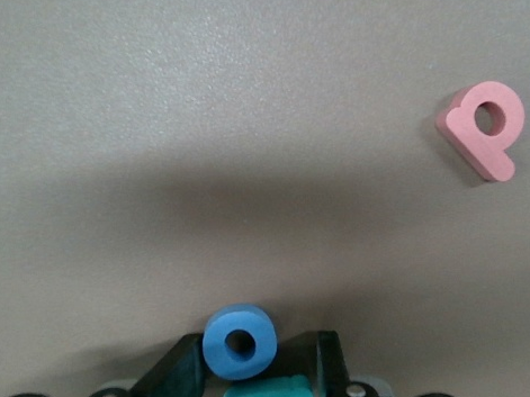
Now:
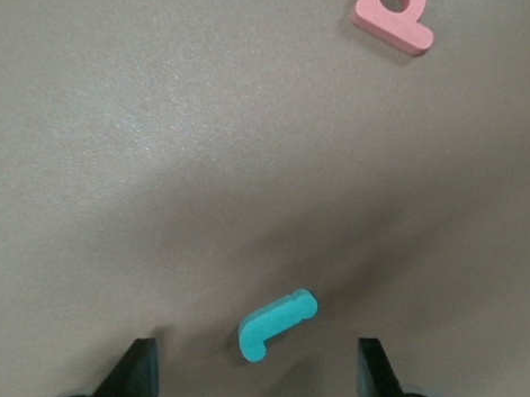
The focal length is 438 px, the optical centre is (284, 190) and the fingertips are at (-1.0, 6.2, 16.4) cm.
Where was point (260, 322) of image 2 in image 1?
out of view
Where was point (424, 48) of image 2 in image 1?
[500, 180]
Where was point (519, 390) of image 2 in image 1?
out of view
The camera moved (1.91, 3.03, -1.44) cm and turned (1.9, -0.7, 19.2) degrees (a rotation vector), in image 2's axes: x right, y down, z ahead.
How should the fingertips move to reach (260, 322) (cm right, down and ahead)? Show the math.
Match in image 1: out of view, so can't triangulate
Depth ≈ 15.9 cm
Right of the camera = (x − centre x) × depth ÷ focal length = (260 − 284) × 15.9 ÷ 438 = -0.9 cm
Down from the camera = (y − centre y) × depth ÷ focal length = (322 − 190) × 15.9 ÷ 438 = 4.8 cm
Offset = (right, down, depth) − fingertips = (-0.9, 4.8, 15.9) − (-1.0, 6.2, 16.4) = (0.1, -1.4, -0.5) cm
Between the fingers? maybe
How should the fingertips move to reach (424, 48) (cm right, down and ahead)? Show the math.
Match in image 1: (500, 180)
Lens distortion: small
Corrected for the turn = (500, 180) rotated by (-1.9, 0.7, -19.2) degrees = (493, 123)
Parallax in y = 123 − 48 = 75 px
Pixels from centre = 123 − 190 = -67 px
Depth = (focal length × move down − pixels from centre × move ahead) ÷ parallax = (438 × 3.03 − (-67) × (-1.44)) ÷ 75 = (1327.14 − 96.48) ÷ 75 = 1230.66 ÷ 75 = 16.4 cm
Right of the camera = (x − centre x) × depth ÷ focal length = (424 − 284) × 16.4 ÷ 438 = 5.2 cm
Down from the camera = (y − centre y) × depth ÷ focal length = (48 − 190) × 16.4 ÷ 438 = -5.3 cm
Offset = (right, down, depth) − fingertips = (5.2, -5.3, 16.4) − (-1.0, 6.2, 16.4) = (6.2, -11.5, 0.0) cm
Between the fingers? no
